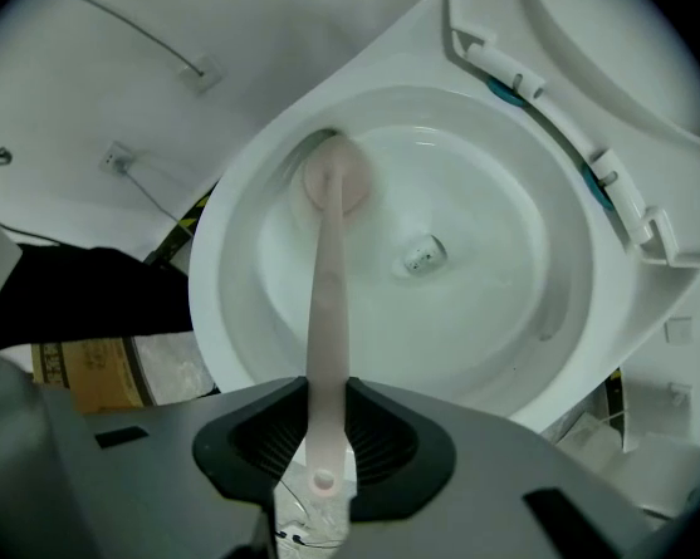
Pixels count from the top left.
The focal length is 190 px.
Operator: What's the camera depth reading for the spot at (x=415, y=372)?
[1] 19.1 centimetres [2] 32.6 centimetres
Robot: [1]
Operator: Kindly provide the distance between the spot at (x=180, y=362) and the spot at (x=294, y=248).
[1] 296.3 centimetres [2] 82.5 centimetres [3] 43.5 centimetres [4] 156.3 centimetres
Robot: [2]
Operator: At what distance from the camera does the spot at (x=294, y=248) appear?
[1] 22.4 centimetres [2] 43.7 centimetres
Robot: [1]
Operator: What is the distance between the spot at (x=440, y=170) and the spot at (x=225, y=373), measured point to point?
[1] 33.3 centimetres [2] 154.5 centimetres [3] 333.1 centimetres [4] 71.7 centimetres
Robot: [1]
Operator: What's the depth to the spot at (x=440, y=170)?
[1] 23.2 centimetres [2] 37.3 centimetres
Robot: [1]
Operator: For this image, determine the depth of the spot at (x=453, y=138).
[1] 19.9 centimetres [2] 12.3 centimetres
Robot: [1]
Operator: I'd like the distance from the camera to the spot at (x=371, y=402).
[1] 7.7 centimetres [2] 3.6 centimetres [3] 0.8 centimetres [4] 1.6 centimetres
Robot: [1]
